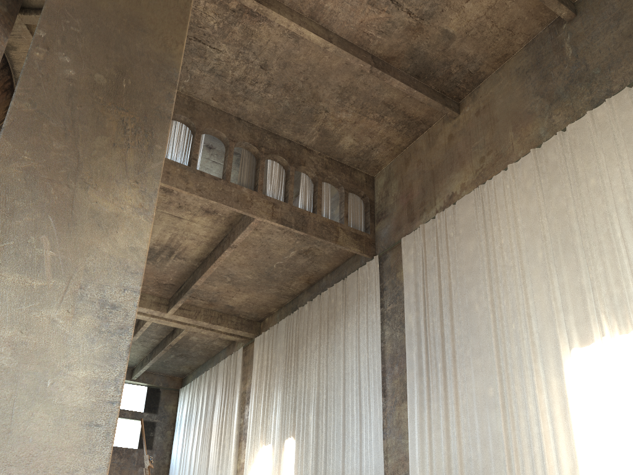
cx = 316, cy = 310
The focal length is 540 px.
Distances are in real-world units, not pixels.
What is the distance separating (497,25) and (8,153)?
1098 centimetres

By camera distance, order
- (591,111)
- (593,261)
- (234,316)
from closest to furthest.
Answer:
(593,261) → (591,111) → (234,316)

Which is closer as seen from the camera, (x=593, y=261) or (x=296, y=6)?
(x=593, y=261)

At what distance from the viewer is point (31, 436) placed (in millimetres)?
3178

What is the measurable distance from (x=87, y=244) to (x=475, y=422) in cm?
846

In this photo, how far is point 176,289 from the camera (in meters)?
18.6

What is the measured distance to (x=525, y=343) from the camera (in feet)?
32.2

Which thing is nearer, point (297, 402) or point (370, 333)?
point (370, 333)

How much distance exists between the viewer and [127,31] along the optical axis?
454 centimetres

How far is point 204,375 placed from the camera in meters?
24.8

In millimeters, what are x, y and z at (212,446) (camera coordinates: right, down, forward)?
(-4155, 5424, 21798)

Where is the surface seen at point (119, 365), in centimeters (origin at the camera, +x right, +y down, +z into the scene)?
(-130, 36, 358)

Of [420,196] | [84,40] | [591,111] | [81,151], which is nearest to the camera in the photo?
[81,151]

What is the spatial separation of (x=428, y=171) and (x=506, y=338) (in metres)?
5.52

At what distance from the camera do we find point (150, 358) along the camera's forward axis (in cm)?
2421

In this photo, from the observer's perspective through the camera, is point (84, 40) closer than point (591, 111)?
Yes

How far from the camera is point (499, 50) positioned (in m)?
12.0

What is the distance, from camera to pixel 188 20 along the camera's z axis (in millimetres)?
4946

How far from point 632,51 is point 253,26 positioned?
7.39 meters

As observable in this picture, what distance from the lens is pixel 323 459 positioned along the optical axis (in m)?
14.5

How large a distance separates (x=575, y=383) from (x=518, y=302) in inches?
78.1

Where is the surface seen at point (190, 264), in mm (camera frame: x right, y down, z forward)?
(-3931, -1448, 16894)

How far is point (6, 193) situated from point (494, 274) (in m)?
9.13
